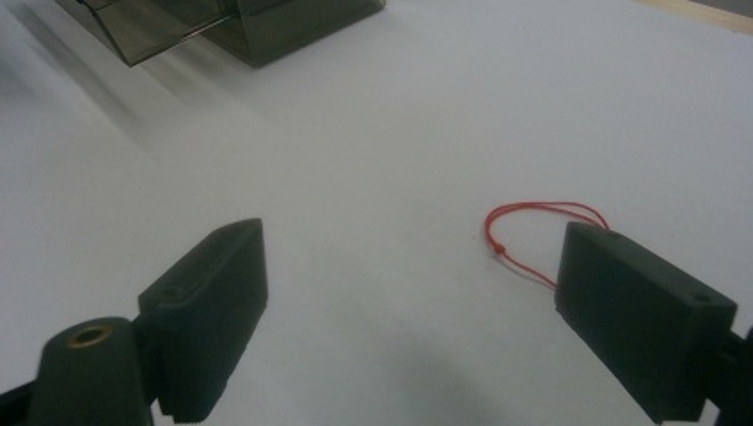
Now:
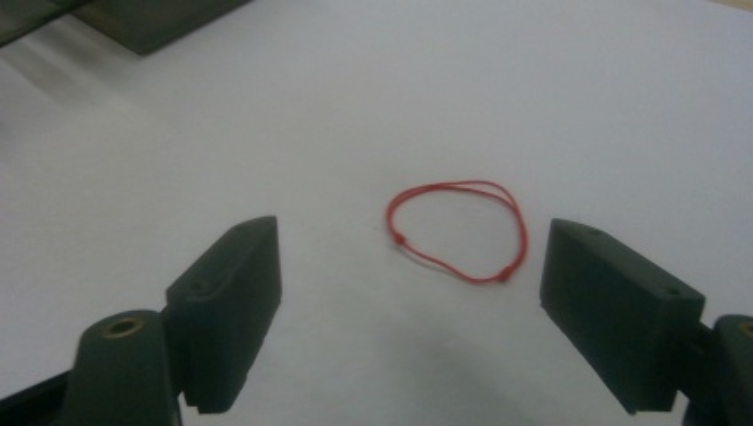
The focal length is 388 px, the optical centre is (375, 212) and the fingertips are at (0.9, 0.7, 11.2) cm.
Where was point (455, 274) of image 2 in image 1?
[551, 285]
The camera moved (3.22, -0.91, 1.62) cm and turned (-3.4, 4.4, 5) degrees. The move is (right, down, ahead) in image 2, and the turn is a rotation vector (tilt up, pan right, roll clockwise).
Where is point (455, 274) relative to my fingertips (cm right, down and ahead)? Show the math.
Same point in image 1: (551, 285)
Lens distortion: small
Without the rotation = (551, 285) rotated by (3.4, -4.4, -5) degrees = (519, 246)
Parallax in x = 519 - 455 = 64 px
Pixels from centre = 519 - 375 = 144 px
Depth = (focal length * move right - pixels from centre * move ahead) / parallax = (388 * 3.22 - 144 * 1.62) / 64 = (1249.36 - 233.28) / 64 = 1016.08 / 64 = 15.9 cm
Right of the camera = (x - centre x) * depth / focal length = (455 - 375) * 15.9 / 388 = 3.3 cm
Down from the camera = (y - centre y) * depth / focal length = (274 - 212) * 15.9 / 388 = 2.5 cm
From the fingertips = (right, down, depth) - fingertips = (3.3, 2.5, 15.9) - (0.9, 0.7, 11.2) = (2.4, 1.8, 4.7) cm
Between the fingers? no
